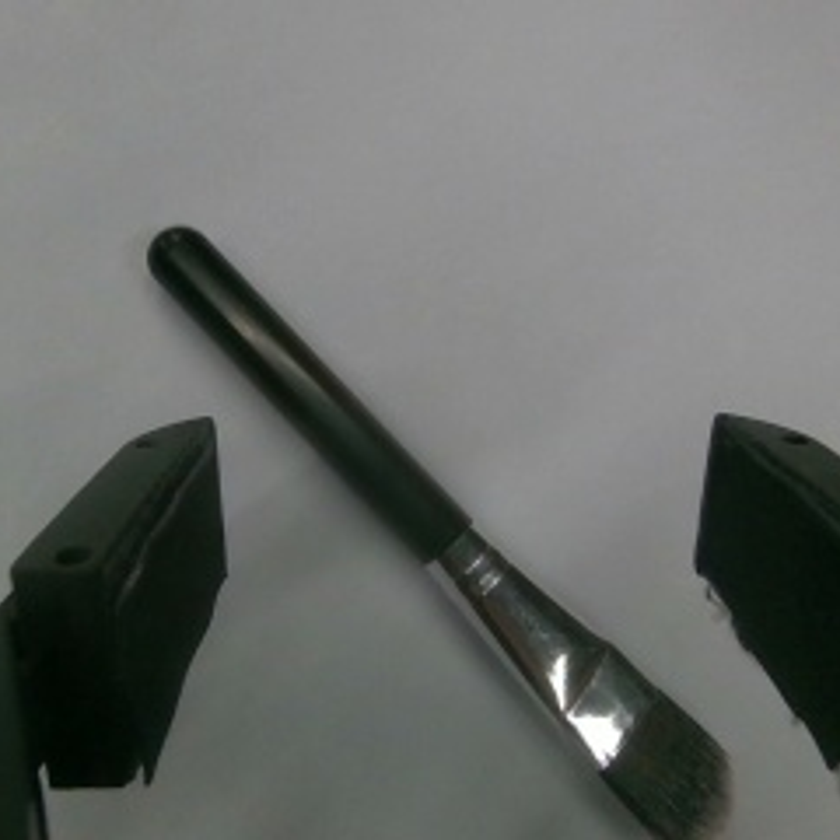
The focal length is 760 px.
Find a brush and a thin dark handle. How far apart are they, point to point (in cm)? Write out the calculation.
Brush: at (659, 761), depth ≈ 12.9 cm
Thin dark handle: at (194, 271), depth ≈ 13.0 cm
Gap across the image ≈ 11.5 cm
Depth gap = 13.0 − 12.9 = 0.1 cm
Distance = √(gap across the image² + depth gap²) = √(11.5² + 0.1²) = 11.5 cm
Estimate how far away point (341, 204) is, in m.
0.15
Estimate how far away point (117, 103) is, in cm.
14.6
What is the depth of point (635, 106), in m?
0.17
